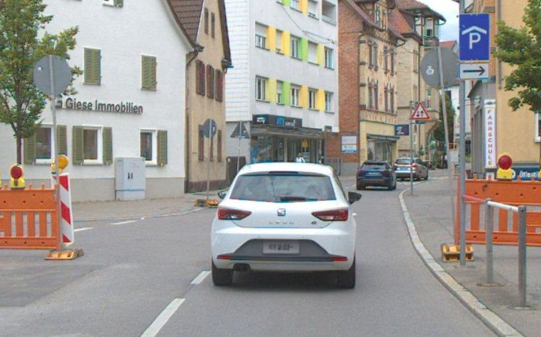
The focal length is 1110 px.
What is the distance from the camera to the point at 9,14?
3028 cm

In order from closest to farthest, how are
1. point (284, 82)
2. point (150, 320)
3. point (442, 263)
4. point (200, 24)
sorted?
point (150, 320)
point (442, 263)
point (200, 24)
point (284, 82)

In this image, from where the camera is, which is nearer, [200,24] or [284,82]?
[200,24]

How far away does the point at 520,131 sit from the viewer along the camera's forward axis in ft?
139

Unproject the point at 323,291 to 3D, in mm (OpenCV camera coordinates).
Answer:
(603, 1351, 12788)

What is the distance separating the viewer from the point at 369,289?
13051mm

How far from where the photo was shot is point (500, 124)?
140 ft

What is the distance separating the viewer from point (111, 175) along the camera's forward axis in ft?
123

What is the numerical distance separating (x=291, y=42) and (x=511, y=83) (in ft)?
126

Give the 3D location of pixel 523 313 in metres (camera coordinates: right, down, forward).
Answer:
(2.42, 1.32, 10.79)

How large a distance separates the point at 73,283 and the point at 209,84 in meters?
36.3

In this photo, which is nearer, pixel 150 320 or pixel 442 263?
pixel 150 320

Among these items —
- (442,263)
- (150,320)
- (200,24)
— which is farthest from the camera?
(200,24)

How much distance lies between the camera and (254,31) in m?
65.0

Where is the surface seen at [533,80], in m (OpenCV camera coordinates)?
(8.19, -2.64, 35.04)

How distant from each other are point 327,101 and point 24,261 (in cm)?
6391

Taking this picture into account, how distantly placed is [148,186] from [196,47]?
8.98m

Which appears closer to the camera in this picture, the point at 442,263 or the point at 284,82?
the point at 442,263

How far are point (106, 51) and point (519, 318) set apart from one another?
28389 mm

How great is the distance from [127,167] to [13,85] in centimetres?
751

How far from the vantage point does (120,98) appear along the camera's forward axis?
3797 centimetres

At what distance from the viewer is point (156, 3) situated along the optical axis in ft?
130

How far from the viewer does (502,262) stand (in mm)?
15582
